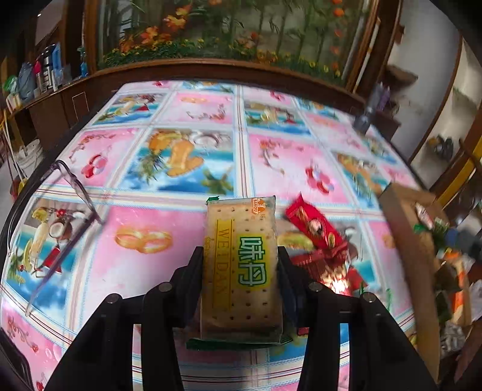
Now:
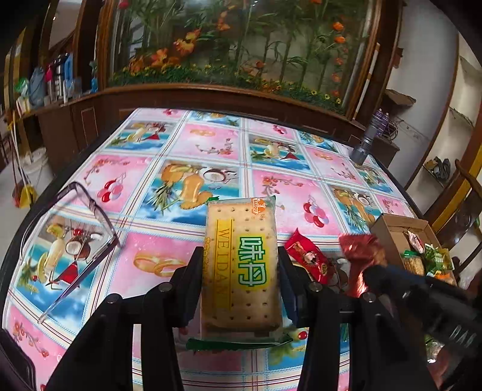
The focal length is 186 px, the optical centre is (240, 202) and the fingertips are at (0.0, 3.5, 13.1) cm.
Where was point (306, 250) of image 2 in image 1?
[311, 217]
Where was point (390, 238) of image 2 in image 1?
[400, 209]
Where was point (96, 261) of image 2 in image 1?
[75, 240]
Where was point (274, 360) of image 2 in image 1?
[277, 349]
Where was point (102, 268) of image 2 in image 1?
[83, 248]
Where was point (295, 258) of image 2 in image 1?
[299, 227]
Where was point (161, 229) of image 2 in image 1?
[145, 199]
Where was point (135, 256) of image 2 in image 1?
[116, 231]
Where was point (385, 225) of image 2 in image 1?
[394, 196]
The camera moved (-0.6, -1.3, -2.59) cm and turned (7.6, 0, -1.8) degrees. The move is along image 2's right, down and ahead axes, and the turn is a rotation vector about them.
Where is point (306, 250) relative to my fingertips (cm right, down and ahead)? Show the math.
In image 1: (311, 217)
Lens distortion: small
Without the rotation = (311, 217) rotated by (-7.6, 0, 1.8) degrees = (312, 245)
Disparity in x = 312 − 306 = 6 px, too small to triangulate
Depth by eye ≈ 18.1 cm
Right of the camera ≈ 6.9 cm
Down from the camera ≈ 5.0 cm
Offset = (right, down, depth) − fingertips = (6.9, 5.0, 18.1) − (0.0, 3.5, 13.1) = (6.9, 1.5, 5.0) cm
Between the fingers? no
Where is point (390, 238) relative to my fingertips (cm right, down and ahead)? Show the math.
In image 1: (400, 209)
Lens distortion: too large to triangulate
Depth by eye ≈ 19.8 cm
Right of the camera ≈ 21.6 cm
Down from the camera ≈ 5.1 cm
Offset = (right, down, depth) − fingertips = (21.6, 5.1, 19.8) − (0.0, 3.5, 13.1) = (21.6, 1.6, 6.7) cm
Between the fingers? no
